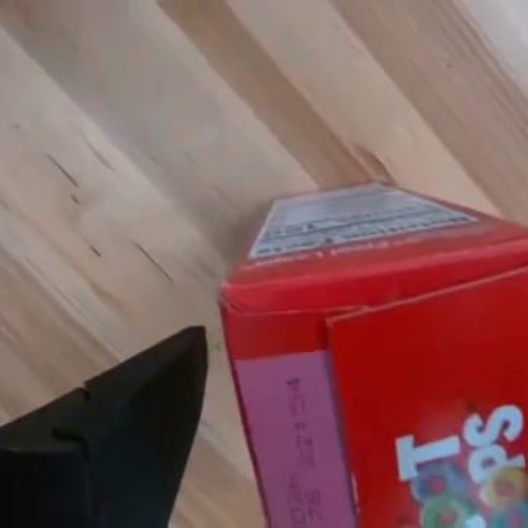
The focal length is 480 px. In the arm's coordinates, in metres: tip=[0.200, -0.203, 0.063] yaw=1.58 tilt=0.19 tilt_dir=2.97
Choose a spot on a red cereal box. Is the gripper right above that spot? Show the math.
Red cereal box: pixel (390, 292)
Going straight down, the gripper lands at: (369, 344)
Error right in the picture: about -0.003 m
Error up in the picture: about 0.023 m
Picture right, in the arm's axes = (cos(yaw), sin(yaw)) = (cos(1.58), sin(1.58)) = (-0.009, 1.000)
Picture up, in the arm's axes = (-sin(yaw), cos(yaw)) = (-1.000, -0.009)
Move = error right * picture right + error up * picture up = -0.003 * (-0.009, 1.000) + 0.023 * (-1.000, -0.009) = (-0.023, -0.003) m
Target = tip + move = (0.200, -0.203) + (-0.023, -0.003) = (0.177, -0.206) m
Length of the move = sqrt((-0.023)^2 + (-0.003)^2) = 0.023 m
Lined up (within 0.02 m)? 0.023 >= 0.02, so no
